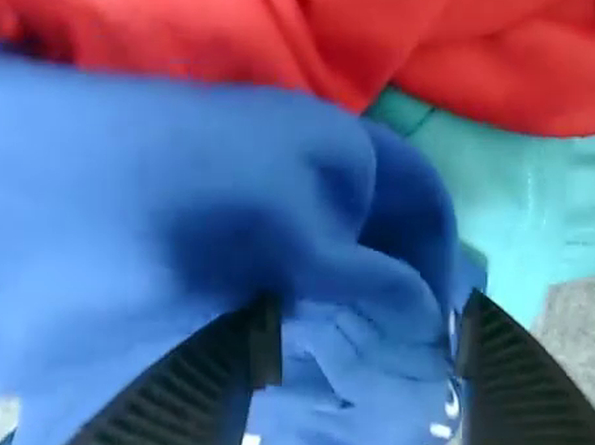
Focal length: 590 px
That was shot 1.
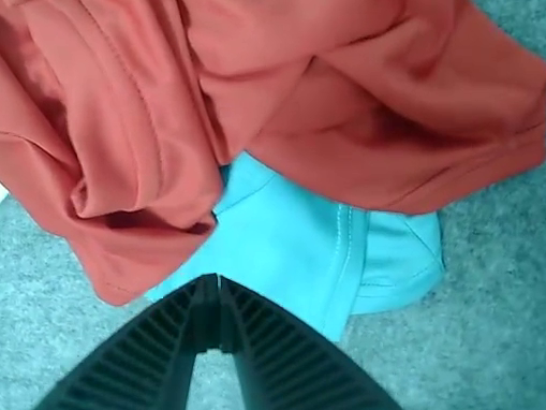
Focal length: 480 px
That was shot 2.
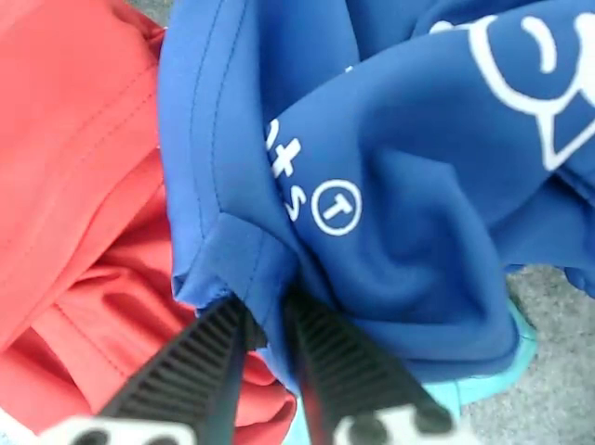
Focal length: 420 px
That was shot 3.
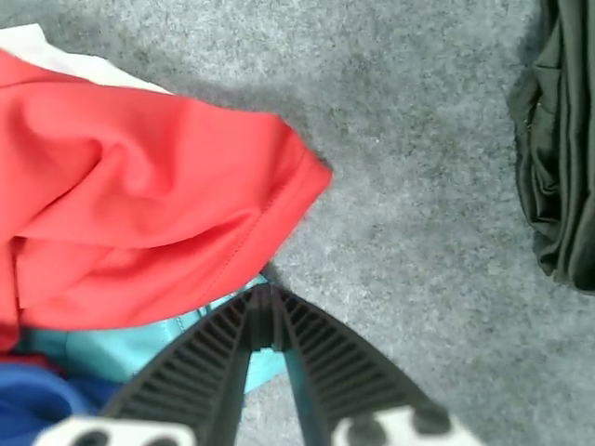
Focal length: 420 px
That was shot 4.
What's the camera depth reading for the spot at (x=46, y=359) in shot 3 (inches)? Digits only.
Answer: 6.4
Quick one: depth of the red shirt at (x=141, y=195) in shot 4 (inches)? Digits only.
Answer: 6.7
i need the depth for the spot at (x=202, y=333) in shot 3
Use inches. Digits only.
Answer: 4.0
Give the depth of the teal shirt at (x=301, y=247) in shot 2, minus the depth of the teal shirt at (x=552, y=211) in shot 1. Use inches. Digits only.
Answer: 1.9
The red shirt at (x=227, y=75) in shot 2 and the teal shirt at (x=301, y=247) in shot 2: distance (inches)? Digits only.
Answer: 3.4
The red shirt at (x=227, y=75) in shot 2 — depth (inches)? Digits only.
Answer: 6.3
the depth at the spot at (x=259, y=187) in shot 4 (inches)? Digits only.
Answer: 6.9
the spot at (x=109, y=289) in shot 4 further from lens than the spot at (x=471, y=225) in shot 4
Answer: no
